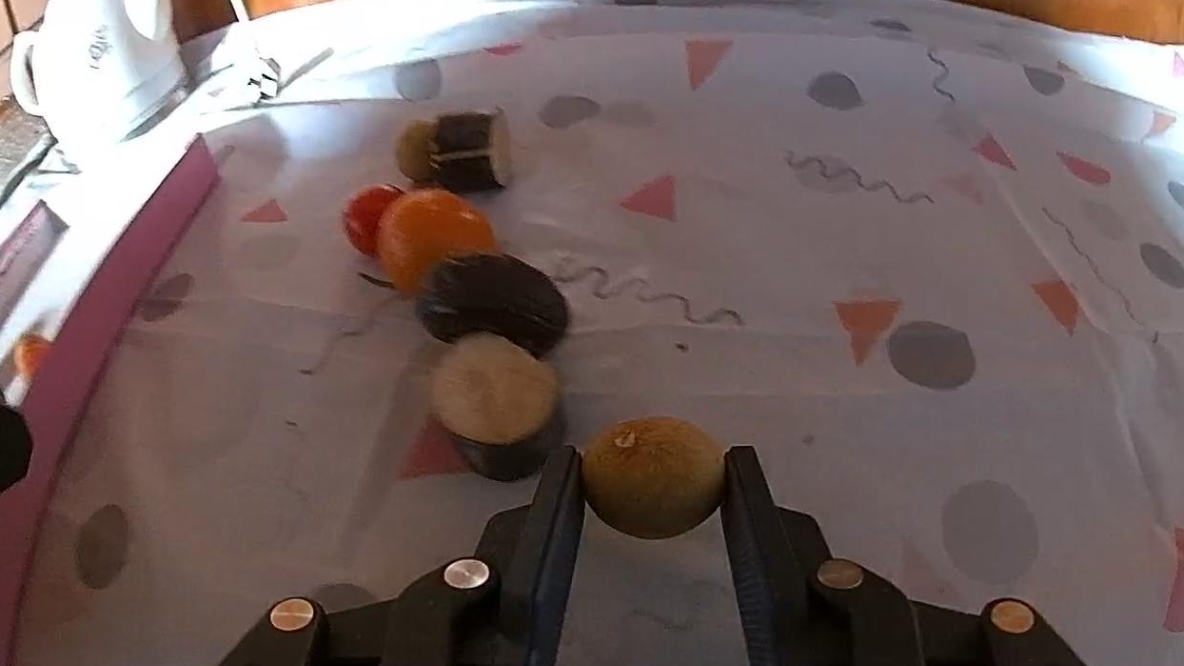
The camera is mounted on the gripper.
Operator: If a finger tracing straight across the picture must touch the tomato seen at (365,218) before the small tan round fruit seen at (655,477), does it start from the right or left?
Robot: left
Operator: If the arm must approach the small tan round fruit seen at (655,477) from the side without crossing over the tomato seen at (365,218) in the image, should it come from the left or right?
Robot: right
